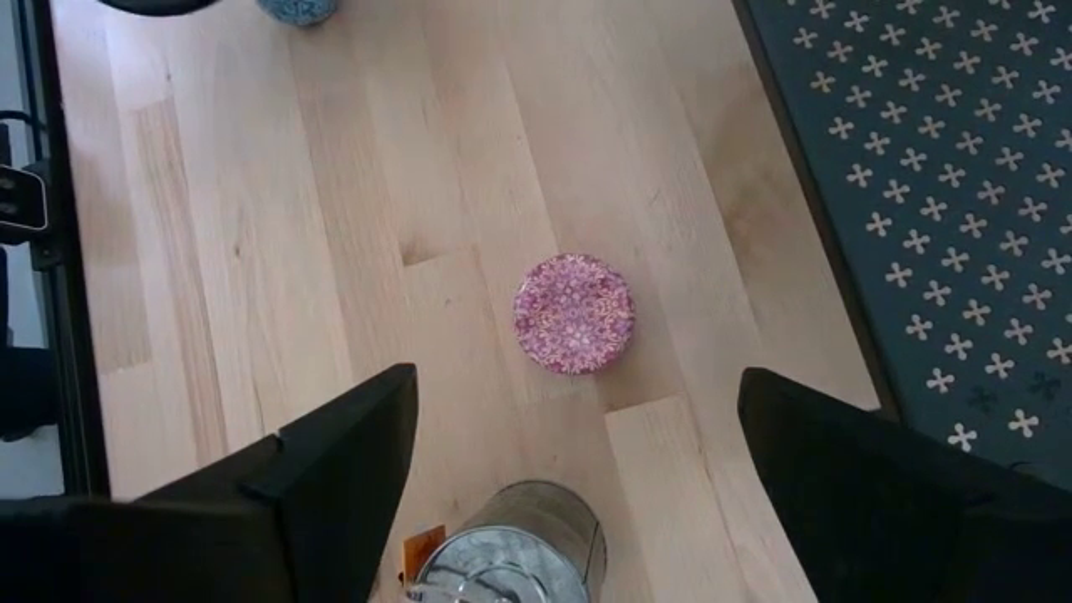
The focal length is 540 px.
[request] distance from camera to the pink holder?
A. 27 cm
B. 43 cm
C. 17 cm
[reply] A.
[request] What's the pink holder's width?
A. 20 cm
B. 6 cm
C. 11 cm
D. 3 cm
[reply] B.
